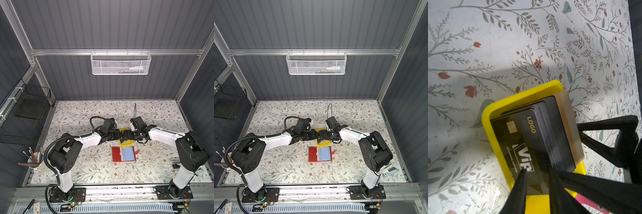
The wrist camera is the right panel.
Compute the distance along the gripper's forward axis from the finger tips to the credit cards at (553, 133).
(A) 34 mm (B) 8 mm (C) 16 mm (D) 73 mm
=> (A) 34 mm
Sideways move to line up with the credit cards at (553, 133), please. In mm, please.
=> 17 mm right
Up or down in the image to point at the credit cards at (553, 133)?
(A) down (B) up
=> (B) up
